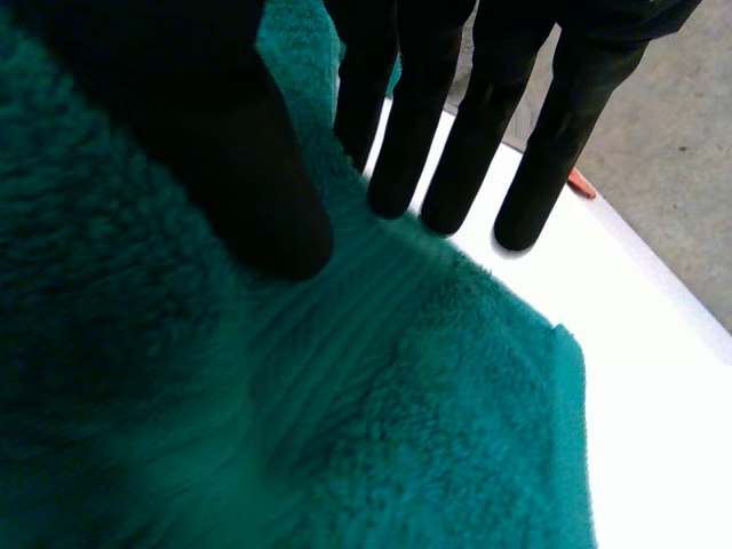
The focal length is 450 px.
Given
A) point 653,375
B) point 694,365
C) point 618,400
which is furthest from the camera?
point 694,365

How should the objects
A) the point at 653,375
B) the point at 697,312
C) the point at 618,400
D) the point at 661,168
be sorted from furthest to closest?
1. the point at 661,168
2. the point at 697,312
3. the point at 653,375
4. the point at 618,400

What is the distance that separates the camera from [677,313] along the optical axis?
14.16 inches

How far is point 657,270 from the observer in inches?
18.01

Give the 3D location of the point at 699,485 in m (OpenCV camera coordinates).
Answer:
(0.126, 0.080, 0.167)

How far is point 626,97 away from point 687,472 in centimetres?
58.5

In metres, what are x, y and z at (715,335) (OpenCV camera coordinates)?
(0.313, 0.058, 0.396)

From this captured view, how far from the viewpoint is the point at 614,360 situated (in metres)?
0.204

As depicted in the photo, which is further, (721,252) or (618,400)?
(721,252)

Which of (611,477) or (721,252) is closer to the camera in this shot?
(611,477)

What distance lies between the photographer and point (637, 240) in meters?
0.518

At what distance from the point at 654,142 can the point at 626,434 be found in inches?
20.98

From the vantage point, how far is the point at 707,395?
251 millimetres

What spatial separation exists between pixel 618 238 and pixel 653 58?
0.313 m

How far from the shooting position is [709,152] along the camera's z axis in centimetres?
51.1

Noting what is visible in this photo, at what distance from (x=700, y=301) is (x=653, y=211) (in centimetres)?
12.2

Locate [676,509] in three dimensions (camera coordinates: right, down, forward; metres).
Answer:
(0.103, 0.078, 0.146)

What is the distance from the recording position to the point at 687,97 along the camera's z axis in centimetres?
54.2

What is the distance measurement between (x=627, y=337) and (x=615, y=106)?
501 millimetres

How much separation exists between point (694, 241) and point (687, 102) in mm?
177

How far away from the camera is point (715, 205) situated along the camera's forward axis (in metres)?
0.496

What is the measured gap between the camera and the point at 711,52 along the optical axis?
0.531 meters

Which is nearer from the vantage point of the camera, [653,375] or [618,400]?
[618,400]
